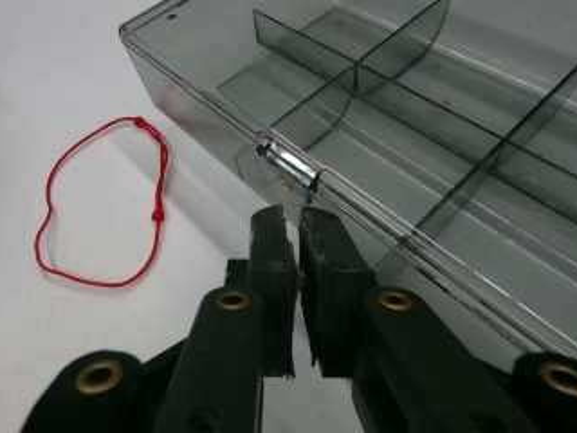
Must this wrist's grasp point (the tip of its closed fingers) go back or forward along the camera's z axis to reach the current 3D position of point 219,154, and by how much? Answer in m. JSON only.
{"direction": "forward", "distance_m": 0.037}

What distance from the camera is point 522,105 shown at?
0.166 metres

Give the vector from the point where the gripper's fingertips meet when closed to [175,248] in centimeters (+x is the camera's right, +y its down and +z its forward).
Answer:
(-4.3, 0.4, 3.2)

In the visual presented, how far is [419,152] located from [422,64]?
5.3 centimetres

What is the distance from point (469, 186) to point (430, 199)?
0.017 metres

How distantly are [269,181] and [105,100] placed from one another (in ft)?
0.432

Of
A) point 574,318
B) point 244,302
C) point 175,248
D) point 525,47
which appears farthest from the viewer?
point 525,47

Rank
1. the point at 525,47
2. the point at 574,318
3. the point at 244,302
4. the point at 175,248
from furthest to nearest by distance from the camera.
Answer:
the point at 525,47, the point at 175,248, the point at 574,318, the point at 244,302

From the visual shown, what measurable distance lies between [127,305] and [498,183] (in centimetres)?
13.9

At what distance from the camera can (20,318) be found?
134 millimetres

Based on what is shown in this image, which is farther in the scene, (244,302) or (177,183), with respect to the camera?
(177,183)

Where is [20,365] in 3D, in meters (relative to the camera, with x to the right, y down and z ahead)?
(-0.091, 0.051, 0.125)

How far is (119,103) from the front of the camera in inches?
7.50

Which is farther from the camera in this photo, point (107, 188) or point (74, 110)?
point (74, 110)

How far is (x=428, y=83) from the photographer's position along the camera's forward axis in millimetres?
177

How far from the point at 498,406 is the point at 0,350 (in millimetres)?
151

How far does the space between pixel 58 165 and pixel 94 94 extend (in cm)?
4.7

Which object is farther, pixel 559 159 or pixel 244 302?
pixel 559 159

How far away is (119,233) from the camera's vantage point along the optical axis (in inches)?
5.91

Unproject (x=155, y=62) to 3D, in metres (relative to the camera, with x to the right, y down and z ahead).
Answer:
(-0.046, -0.054, 0.133)

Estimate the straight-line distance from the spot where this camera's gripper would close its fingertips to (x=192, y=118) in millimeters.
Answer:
63

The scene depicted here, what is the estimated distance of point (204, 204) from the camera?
154 mm

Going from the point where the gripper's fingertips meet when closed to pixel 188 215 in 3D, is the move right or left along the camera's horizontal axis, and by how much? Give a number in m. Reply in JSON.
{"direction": "left", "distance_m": 0.040}

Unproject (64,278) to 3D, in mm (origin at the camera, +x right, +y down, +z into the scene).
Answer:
(-85, 24, 141)

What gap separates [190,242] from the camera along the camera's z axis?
14.6cm

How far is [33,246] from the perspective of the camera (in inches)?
5.91

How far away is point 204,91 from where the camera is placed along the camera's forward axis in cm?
12.0
